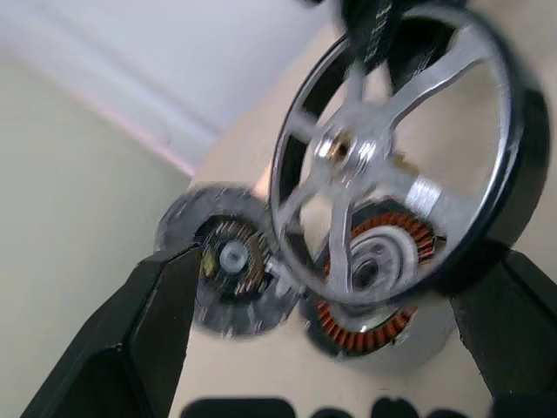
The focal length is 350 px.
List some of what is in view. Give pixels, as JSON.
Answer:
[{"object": "motor housing", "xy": [374, 279]}]

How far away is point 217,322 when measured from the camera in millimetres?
169

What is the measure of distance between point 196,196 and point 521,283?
149mm

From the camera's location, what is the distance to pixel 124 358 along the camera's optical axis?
6.0cm

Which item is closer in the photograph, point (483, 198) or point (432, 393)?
point (483, 198)

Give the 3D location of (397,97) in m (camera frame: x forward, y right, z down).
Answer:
(0.090, 0.031, -0.030)

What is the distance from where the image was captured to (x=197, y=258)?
3.99 inches

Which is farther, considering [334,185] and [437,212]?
[334,185]

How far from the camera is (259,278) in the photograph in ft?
0.618

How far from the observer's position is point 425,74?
0.084 meters

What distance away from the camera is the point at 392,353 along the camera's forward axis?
165 mm

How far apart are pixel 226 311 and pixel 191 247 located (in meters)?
0.086

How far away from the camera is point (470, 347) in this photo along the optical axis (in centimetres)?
8.5

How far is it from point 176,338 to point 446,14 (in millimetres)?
103

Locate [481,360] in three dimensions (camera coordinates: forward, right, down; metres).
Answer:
(0.082, 0.049, 0.036)

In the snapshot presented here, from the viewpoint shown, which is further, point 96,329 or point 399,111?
point 399,111

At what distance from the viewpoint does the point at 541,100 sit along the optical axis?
72 millimetres

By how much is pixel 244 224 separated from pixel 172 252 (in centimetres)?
10.7
